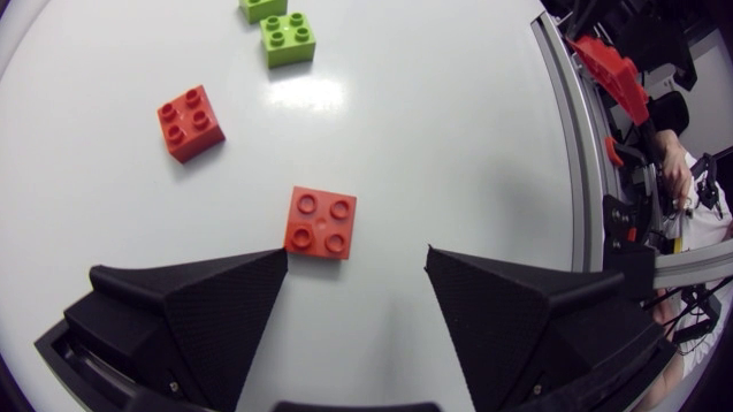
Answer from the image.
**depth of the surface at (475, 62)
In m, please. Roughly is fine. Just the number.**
0.20

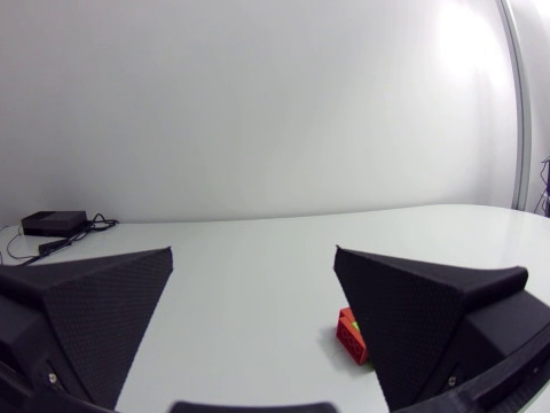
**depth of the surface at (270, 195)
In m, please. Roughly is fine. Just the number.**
0.79

